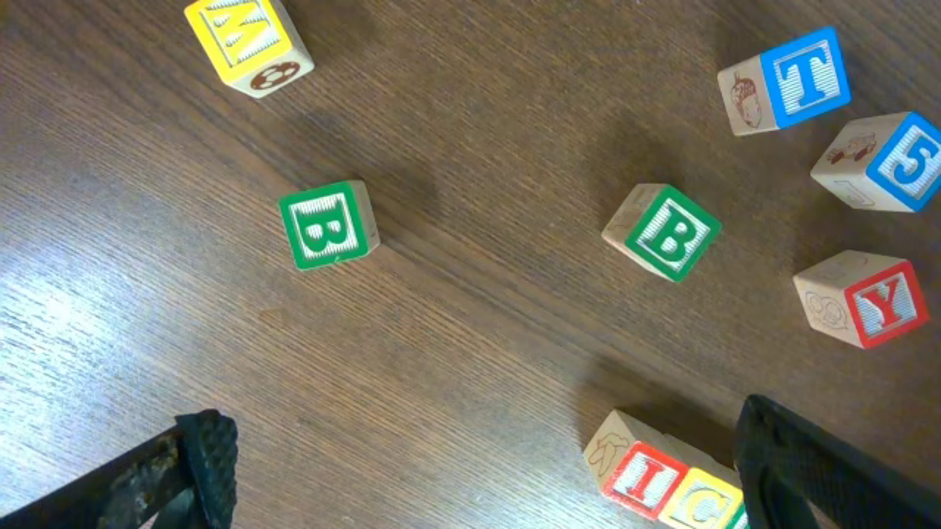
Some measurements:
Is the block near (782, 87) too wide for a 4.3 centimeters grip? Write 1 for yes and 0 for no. 0
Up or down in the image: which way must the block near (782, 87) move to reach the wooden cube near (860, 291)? Down.
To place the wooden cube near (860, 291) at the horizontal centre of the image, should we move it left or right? Left.
